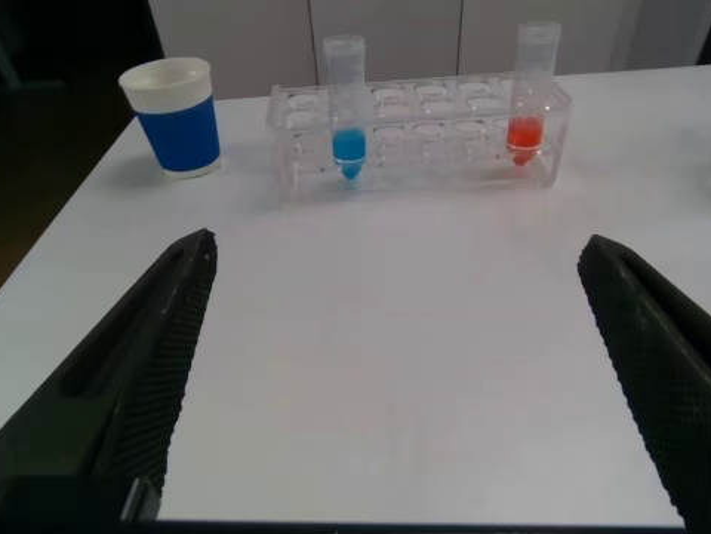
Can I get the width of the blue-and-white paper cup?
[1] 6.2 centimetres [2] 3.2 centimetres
1
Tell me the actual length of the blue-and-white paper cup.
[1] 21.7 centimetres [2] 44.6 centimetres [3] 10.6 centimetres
3
